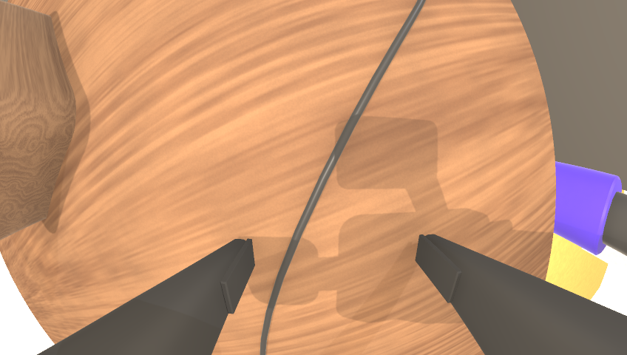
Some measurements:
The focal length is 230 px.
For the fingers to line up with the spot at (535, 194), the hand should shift 13.1 cm right.
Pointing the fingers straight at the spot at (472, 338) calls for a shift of 11.5 cm right and 9.8 cm down.
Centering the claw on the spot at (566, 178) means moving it 27.5 cm right and 2.3 cm up.
